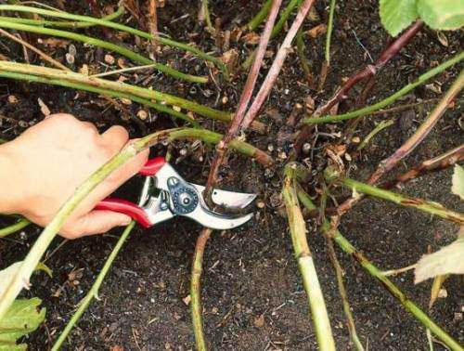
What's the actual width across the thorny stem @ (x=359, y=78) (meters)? The thorny stem @ (x=359, y=78): about 0.008 meters.
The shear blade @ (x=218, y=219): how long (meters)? Somewhere around 0.061 meters.
